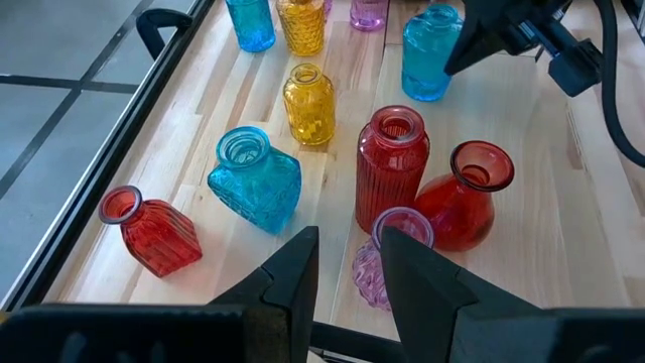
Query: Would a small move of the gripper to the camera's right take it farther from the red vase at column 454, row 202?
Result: no
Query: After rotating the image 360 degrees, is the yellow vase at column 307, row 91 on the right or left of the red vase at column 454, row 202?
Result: left
